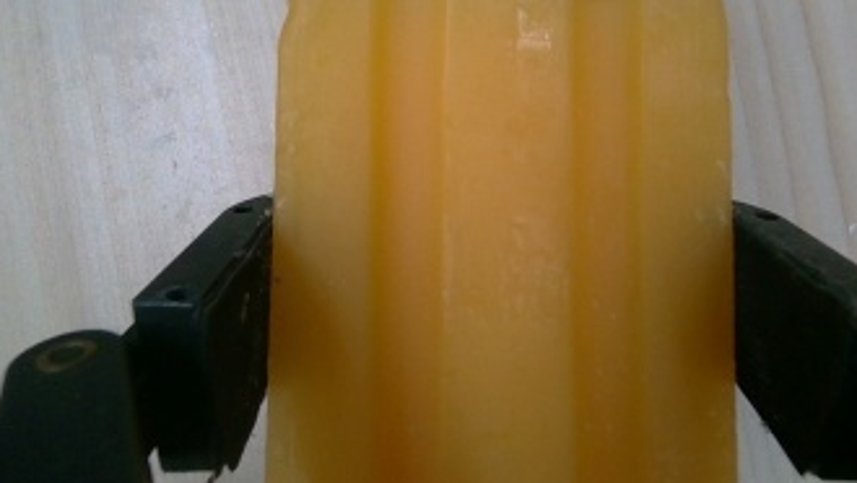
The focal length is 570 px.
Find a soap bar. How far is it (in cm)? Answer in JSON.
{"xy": [502, 294], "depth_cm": 7.7}
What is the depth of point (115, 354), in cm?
6.2
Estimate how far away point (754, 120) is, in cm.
17.5
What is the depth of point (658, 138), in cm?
7.9
